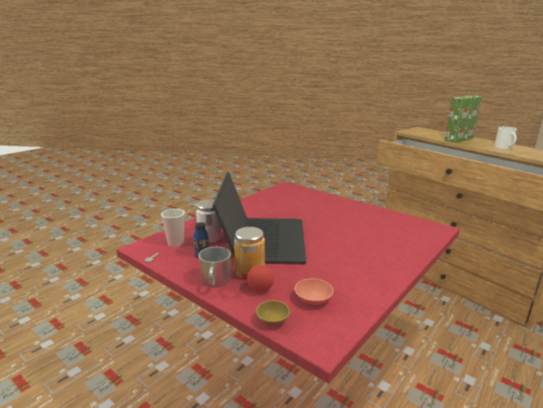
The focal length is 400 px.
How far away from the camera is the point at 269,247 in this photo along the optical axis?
1.242m

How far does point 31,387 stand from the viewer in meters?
1.521

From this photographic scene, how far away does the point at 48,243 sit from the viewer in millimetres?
2598

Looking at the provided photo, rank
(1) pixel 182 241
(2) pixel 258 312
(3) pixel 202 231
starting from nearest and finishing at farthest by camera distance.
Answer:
(2) pixel 258 312 → (3) pixel 202 231 → (1) pixel 182 241

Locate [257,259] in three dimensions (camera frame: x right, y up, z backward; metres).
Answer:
(-0.038, -0.150, -1.072)

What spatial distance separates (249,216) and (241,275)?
1.396 ft

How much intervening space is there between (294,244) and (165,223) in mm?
410

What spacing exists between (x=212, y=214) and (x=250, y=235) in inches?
9.22

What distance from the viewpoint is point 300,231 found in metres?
1.352

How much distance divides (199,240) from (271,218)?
34.6 cm

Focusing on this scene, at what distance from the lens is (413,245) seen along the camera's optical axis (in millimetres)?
1289

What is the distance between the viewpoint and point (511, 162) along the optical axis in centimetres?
180.9

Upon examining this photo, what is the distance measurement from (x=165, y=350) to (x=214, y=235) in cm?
73.8

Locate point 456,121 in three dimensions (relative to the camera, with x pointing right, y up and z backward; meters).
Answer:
(0.890, 0.398, -1.925)

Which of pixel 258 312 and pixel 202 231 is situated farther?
pixel 202 231

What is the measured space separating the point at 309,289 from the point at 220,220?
1.023 feet

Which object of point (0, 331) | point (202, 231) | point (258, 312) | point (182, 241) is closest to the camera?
point (258, 312)

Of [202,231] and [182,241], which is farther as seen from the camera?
[182,241]

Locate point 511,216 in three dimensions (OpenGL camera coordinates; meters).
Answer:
(1.080, -0.057, -1.794)

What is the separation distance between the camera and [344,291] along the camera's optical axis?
3.448 ft

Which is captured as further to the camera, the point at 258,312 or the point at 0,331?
the point at 0,331

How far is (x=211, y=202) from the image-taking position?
127.9 cm

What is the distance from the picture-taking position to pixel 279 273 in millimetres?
1128
